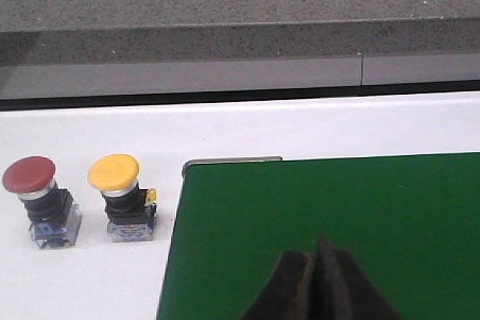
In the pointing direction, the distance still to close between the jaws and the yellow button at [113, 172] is 0.279 m.
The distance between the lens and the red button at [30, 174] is 0.401 m.
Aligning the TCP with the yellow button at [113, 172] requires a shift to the left.
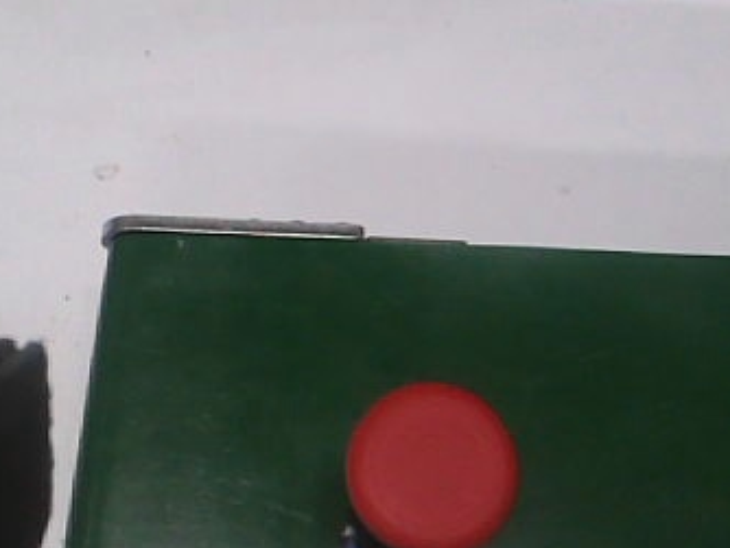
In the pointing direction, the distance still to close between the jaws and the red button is 0.110 m.
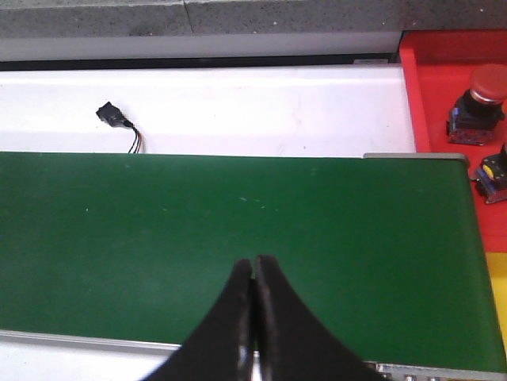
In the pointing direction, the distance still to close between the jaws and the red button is 0.224 m.
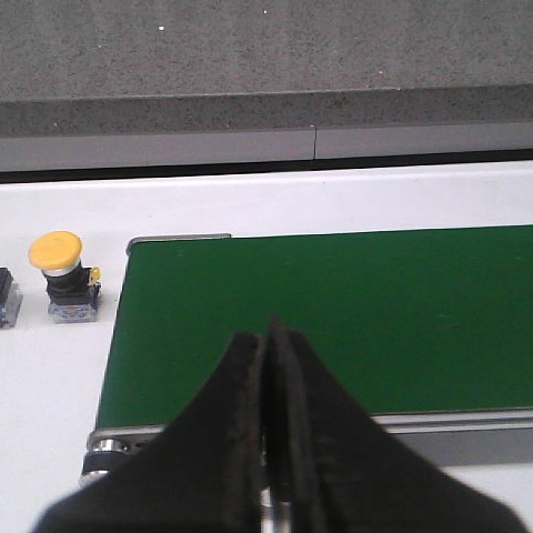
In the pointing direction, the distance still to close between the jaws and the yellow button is 0.280 m.
